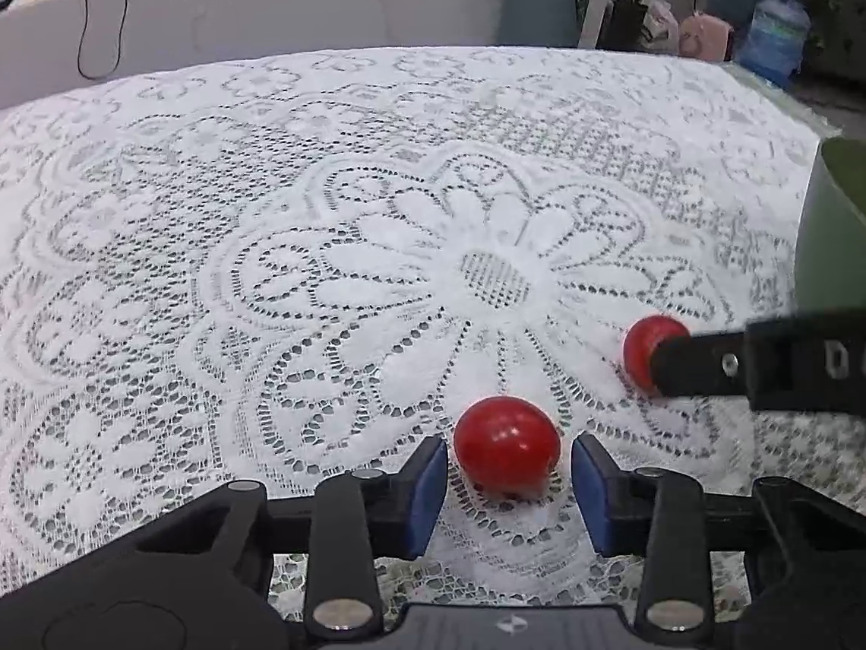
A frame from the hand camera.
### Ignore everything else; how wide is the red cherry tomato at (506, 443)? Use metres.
About 0.032 metres.

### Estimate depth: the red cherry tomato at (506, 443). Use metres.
About 0.162 metres.

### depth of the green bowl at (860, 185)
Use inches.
About 11.1 inches.

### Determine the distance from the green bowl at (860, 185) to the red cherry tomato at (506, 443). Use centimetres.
About 26.4 centimetres.

